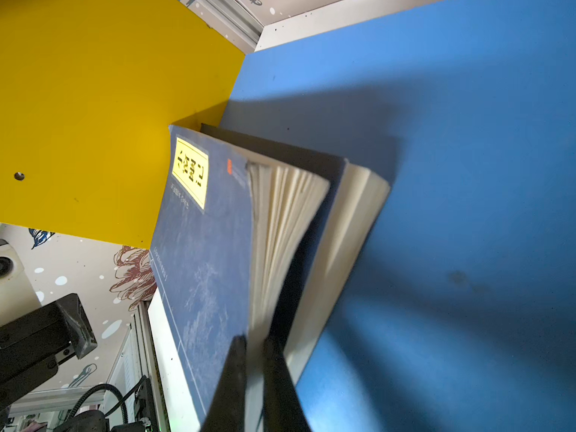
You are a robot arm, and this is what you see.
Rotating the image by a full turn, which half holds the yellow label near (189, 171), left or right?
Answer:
left
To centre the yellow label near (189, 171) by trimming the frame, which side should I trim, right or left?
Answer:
right
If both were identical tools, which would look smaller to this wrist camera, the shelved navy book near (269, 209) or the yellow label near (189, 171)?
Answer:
the yellow label
